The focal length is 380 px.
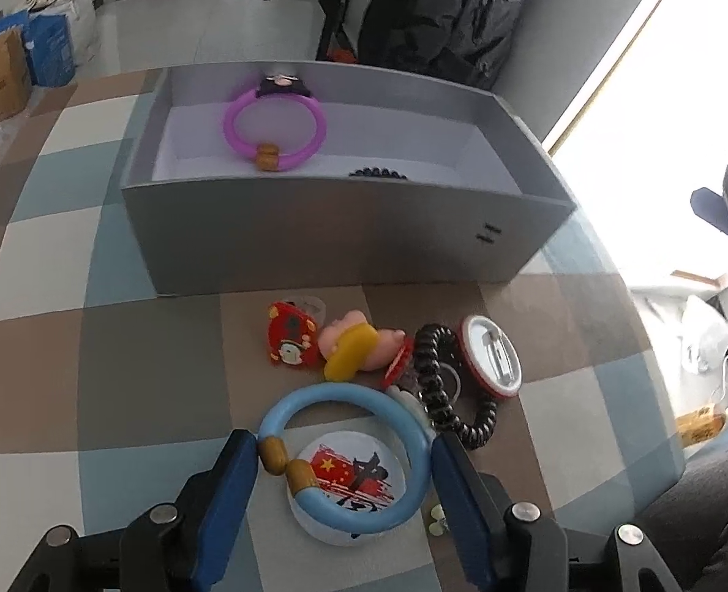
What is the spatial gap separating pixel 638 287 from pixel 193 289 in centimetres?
123.6

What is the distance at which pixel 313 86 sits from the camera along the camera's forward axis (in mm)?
175

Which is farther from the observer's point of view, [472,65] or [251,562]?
[472,65]

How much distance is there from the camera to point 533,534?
0.06 metres

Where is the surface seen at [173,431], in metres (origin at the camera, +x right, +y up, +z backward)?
(-0.069, -0.048, -0.118)

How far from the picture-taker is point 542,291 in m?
0.21

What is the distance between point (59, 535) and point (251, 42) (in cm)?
156.4

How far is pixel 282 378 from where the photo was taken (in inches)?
5.53

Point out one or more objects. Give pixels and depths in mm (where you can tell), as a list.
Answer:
- light-blue bracelet (343,394)
- pink bracelet (232,135)
- black coil bracelet (440,383)
- red charm (289,333): 135 mm
- round flag badge (352,481): 120 mm
- red-rimmed white badge (490,355): 161 mm

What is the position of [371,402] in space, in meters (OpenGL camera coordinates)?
(0.003, -0.037, -0.129)

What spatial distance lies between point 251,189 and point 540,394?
0.16 m

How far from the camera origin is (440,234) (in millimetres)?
151

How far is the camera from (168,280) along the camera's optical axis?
0.14 m

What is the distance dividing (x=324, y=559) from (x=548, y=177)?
0.19m

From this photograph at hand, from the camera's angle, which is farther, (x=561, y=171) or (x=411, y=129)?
(x=561, y=171)

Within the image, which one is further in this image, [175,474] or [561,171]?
[561,171]

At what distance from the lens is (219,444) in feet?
0.40

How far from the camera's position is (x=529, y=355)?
178 millimetres
